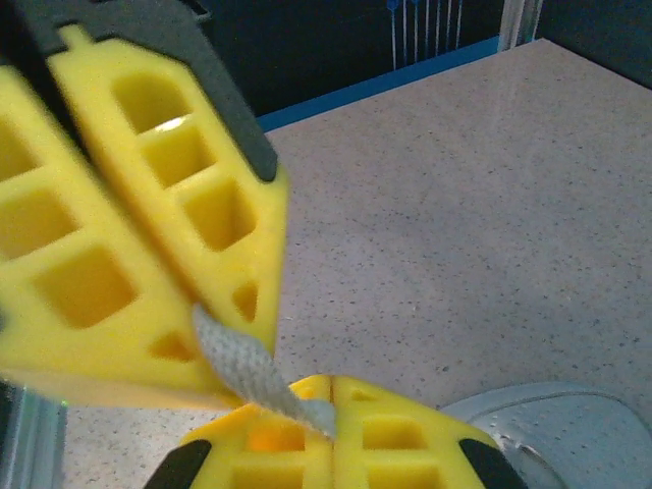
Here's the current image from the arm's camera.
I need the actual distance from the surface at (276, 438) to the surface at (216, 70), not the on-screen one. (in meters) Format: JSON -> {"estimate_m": 0.068}
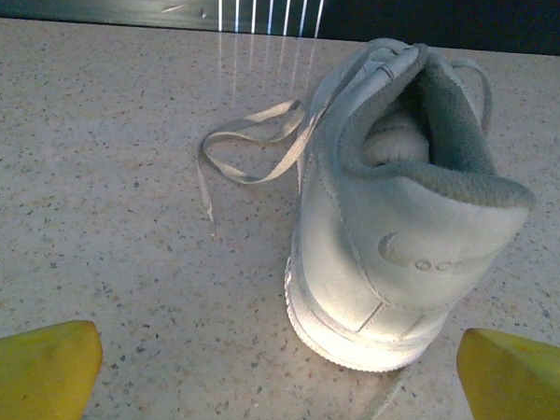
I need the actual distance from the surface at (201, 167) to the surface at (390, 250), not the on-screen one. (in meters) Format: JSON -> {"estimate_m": 0.173}
